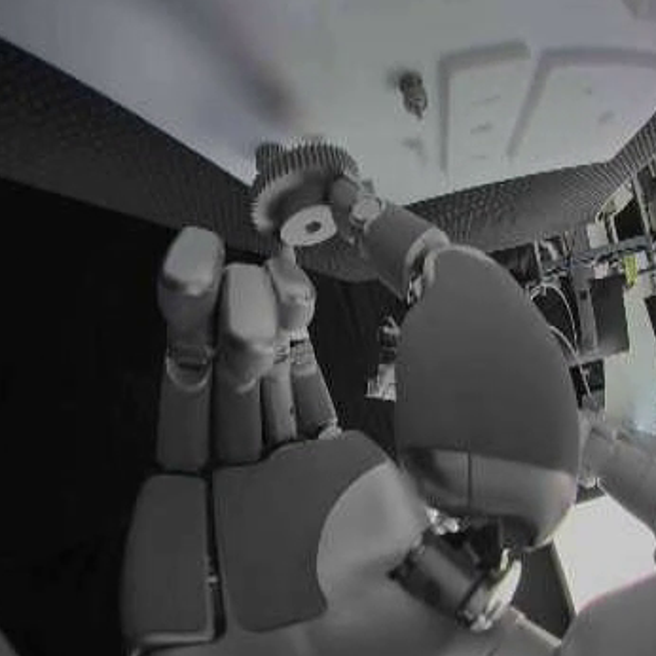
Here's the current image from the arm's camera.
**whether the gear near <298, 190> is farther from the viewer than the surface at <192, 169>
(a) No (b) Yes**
a

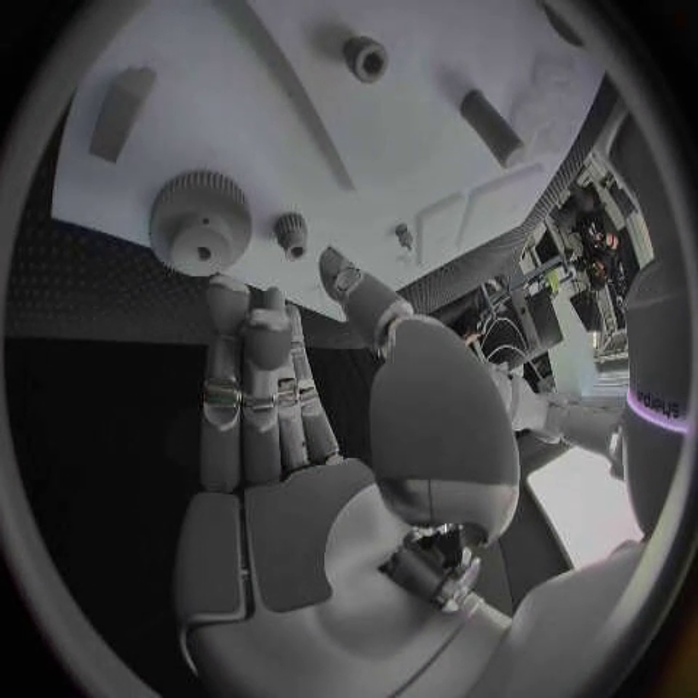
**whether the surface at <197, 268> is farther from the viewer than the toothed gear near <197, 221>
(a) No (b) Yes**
b

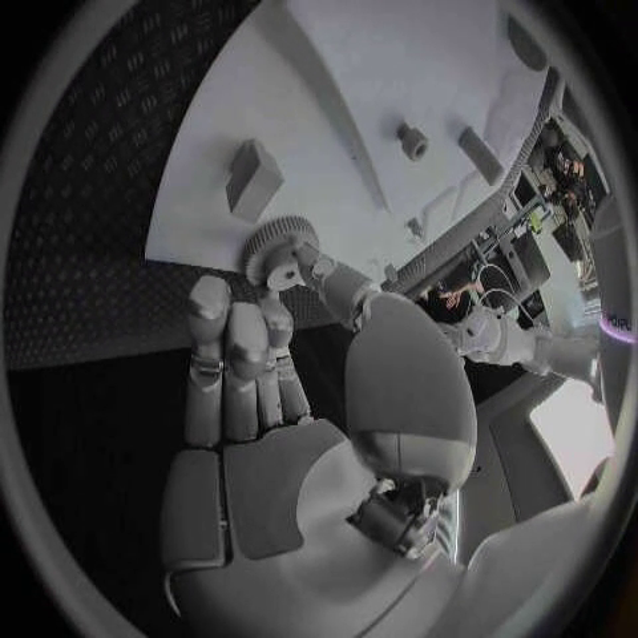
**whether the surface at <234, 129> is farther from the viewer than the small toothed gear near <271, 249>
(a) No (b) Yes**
a

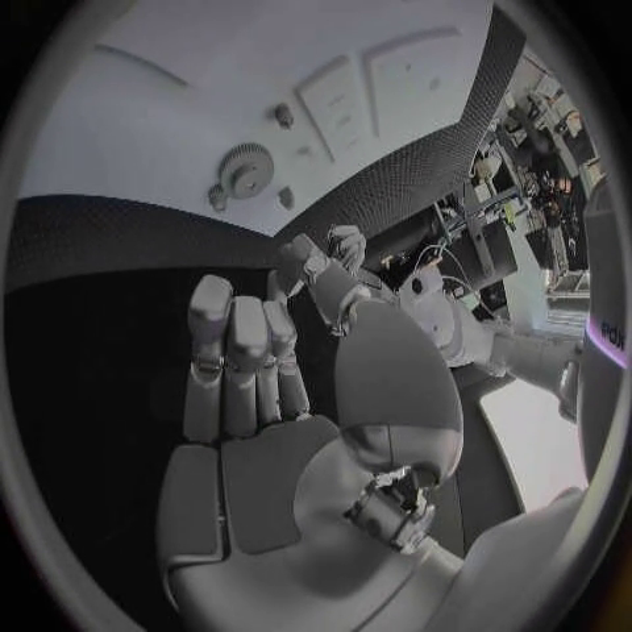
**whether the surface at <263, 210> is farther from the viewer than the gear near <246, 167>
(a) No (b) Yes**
b

